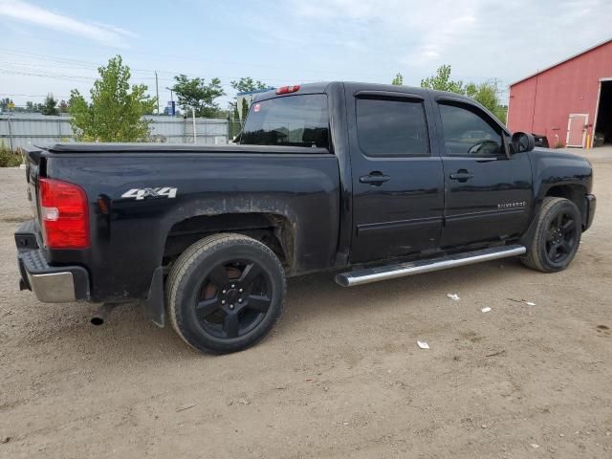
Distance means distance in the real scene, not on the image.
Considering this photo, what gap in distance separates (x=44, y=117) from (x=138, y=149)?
85.2ft

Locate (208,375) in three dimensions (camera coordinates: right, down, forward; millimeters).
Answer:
(-625, 940, 3111)

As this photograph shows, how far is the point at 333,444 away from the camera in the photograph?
245 cm

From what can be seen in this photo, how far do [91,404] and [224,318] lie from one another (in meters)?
0.95

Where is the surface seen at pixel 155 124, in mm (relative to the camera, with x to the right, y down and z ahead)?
(-8820, -6132, 28281)

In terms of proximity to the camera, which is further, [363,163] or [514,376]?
[363,163]

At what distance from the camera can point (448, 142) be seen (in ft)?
14.5

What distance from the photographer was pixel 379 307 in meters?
4.32

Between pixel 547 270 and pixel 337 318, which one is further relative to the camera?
pixel 547 270

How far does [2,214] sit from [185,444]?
291 inches

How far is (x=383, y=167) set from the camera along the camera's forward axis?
3873 millimetres

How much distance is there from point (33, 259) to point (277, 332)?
1.77m

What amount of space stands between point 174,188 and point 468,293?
10.1 ft

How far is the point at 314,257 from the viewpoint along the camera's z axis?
146 inches

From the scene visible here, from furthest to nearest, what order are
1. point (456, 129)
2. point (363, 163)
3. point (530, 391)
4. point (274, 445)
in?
1. point (456, 129)
2. point (363, 163)
3. point (530, 391)
4. point (274, 445)

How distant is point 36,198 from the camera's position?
3186 mm

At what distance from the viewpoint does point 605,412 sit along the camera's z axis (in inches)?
107

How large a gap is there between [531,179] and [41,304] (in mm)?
4800

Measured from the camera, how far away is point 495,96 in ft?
149

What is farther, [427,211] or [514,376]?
[427,211]

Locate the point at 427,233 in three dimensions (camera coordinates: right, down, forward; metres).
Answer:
(1.07, 0.04, 4.24)

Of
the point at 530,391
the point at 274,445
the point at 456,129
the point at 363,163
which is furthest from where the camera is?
the point at 456,129

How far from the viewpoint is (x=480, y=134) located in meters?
4.71
